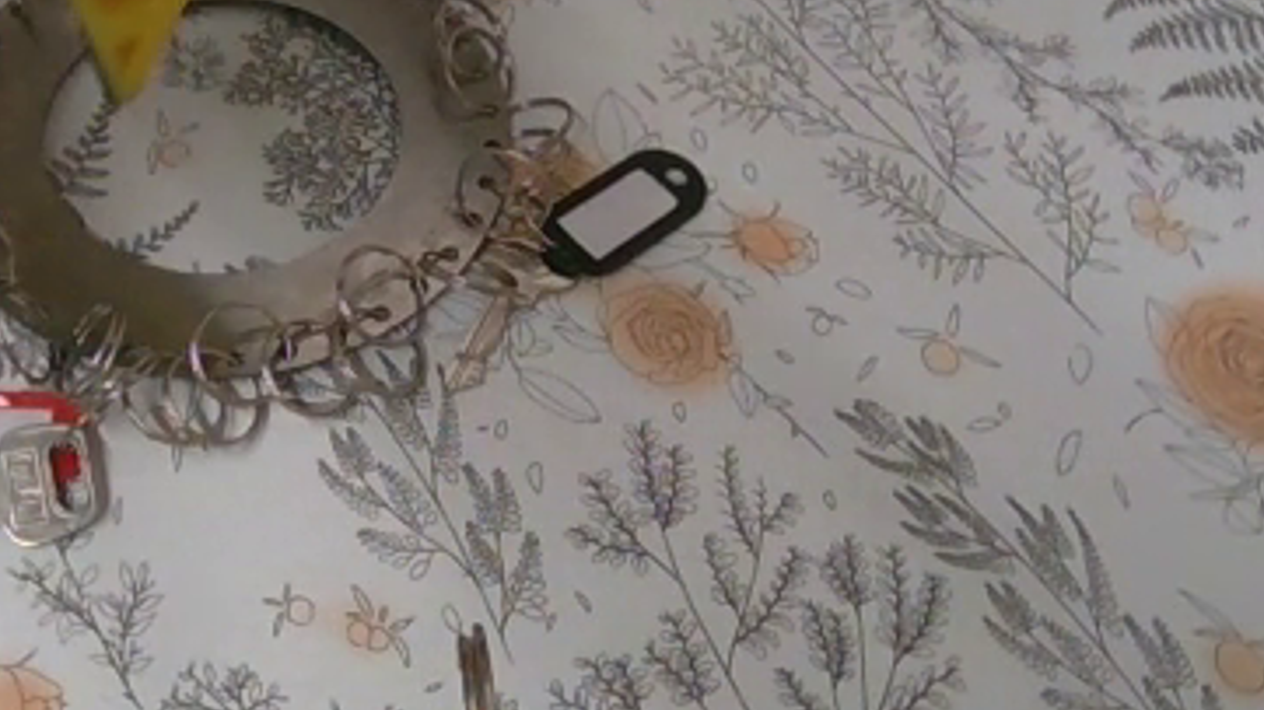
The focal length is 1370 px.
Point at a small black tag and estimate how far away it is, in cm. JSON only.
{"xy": [649, 194], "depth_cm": 33.4}
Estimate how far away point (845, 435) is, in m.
0.307
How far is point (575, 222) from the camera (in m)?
0.327
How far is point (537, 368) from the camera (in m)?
0.309
